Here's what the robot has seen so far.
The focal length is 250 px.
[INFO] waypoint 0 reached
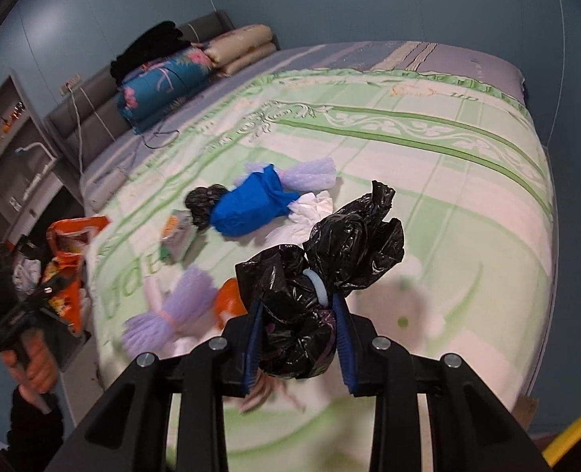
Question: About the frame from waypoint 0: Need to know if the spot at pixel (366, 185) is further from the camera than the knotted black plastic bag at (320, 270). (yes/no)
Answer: yes

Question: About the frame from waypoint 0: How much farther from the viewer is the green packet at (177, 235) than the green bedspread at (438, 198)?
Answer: The green packet at (177, 235) is 6.9 cm farther back.

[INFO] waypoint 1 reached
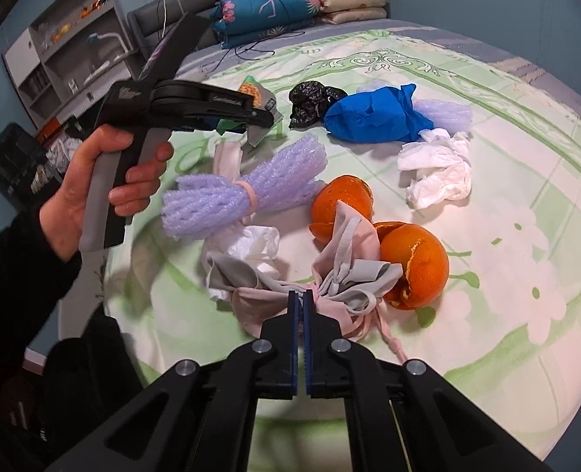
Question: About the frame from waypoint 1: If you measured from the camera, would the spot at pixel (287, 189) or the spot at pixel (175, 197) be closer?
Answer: The spot at pixel (175, 197) is closer.

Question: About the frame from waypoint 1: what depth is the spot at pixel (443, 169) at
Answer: Looks like 17.1 cm.

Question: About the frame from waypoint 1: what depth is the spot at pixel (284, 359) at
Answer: About 7.8 cm from the camera.

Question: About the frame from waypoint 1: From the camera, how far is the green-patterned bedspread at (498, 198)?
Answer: I'd say 16.3 cm.

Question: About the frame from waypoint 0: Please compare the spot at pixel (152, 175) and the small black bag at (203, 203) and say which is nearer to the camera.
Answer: The small black bag at (203, 203) is the nearer one.

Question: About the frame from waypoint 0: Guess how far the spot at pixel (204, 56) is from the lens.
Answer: Looks like 118.2 cm.

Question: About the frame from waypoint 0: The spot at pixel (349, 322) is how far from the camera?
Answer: Around 9.2 cm.

